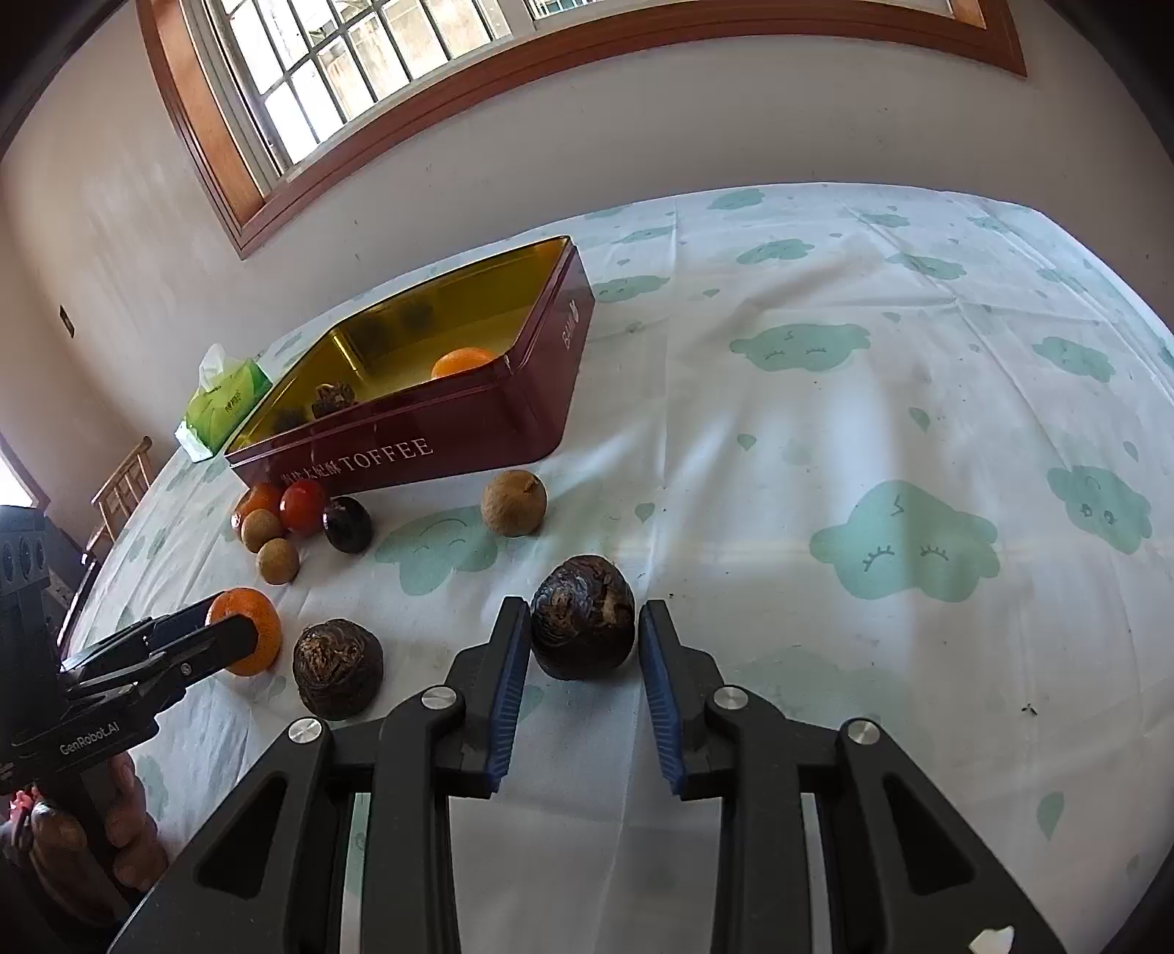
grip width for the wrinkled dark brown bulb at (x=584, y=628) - 2.7cm
